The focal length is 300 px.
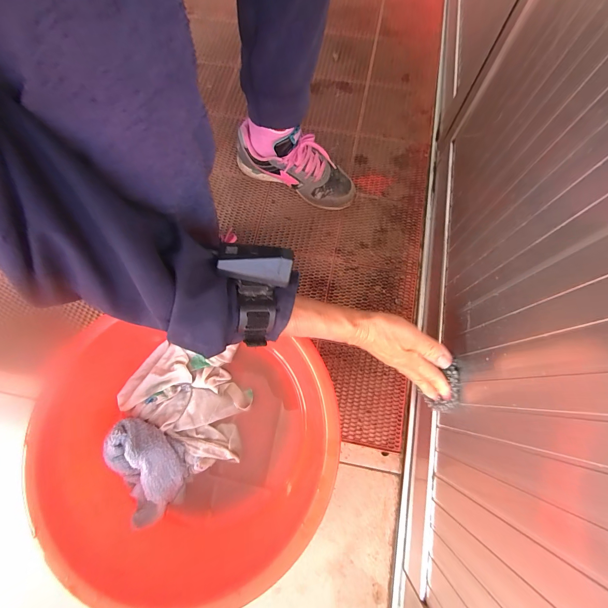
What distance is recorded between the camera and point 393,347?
32.5cm

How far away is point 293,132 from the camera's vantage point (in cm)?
48.1

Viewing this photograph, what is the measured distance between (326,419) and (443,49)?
0.854 meters

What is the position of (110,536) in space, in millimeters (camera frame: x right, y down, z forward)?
(-246, 295, 378)

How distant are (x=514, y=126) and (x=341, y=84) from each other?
0.468 m

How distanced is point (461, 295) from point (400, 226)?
22.5cm

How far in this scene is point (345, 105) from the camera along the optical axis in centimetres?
65.0

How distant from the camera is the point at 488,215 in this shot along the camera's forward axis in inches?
14.02

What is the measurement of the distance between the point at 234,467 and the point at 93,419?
210 millimetres

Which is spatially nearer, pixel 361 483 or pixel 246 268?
pixel 246 268

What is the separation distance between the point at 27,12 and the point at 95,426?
1.516 feet

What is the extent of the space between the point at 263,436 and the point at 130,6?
0.449 metres

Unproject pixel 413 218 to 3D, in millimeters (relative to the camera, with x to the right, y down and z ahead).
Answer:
(209, -163, 570)

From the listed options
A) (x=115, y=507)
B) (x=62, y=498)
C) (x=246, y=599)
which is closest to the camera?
(x=246, y=599)

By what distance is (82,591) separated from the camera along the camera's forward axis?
312 millimetres

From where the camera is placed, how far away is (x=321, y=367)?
1.230 feet

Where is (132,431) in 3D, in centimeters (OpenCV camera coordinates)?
(-23.5, 17.5, 40.8)

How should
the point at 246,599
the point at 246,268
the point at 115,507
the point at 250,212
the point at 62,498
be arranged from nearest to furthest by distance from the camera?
1. the point at 246,268
2. the point at 246,599
3. the point at 62,498
4. the point at 115,507
5. the point at 250,212

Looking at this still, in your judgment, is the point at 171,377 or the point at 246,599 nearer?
the point at 246,599

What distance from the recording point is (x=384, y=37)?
70.8 centimetres

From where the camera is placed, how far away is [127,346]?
1.495ft

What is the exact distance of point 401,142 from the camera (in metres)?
0.620

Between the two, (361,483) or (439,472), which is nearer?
(439,472)
